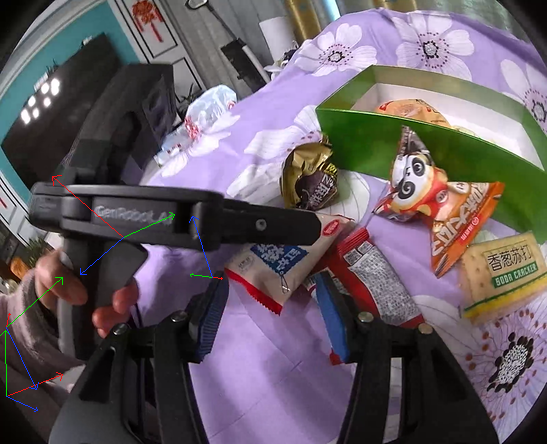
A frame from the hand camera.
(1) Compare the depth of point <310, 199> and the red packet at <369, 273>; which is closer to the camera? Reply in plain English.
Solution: In the depth comparison of point <310, 199> and the red packet at <369, 273>, the closer one is the red packet at <369, 273>.
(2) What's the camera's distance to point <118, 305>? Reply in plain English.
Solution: In camera coordinates, point <118, 305> has a depth of 9.4 centimeters.
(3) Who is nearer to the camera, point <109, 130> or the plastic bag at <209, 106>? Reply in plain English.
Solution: The nearer to the camera, of point <109, 130> and the plastic bag at <209, 106>, is point <109, 130>.
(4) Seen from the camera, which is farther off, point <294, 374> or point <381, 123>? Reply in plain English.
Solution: Seen from the camera, of point <294, 374> and point <381, 123> the further one is point <381, 123>.
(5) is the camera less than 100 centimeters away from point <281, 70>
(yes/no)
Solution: yes
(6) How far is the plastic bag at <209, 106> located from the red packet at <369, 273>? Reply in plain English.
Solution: A string stretched from the plastic bag at <209, 106> to the red packet at <369, 273> would measure 82.7 centimeters.
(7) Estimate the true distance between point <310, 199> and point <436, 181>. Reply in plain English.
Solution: Point <310, 199> and point <436, 181> sit about 10.4 centimeters from each other.
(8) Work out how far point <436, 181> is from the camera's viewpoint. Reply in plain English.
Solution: The z-distance from the camera to point <436, 181> is 9.9 centimeters.
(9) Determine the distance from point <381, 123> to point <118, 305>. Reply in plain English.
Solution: Measured in 3D, the distance from point <381, 123> to point <118, 305> is 22.8 centimeters.
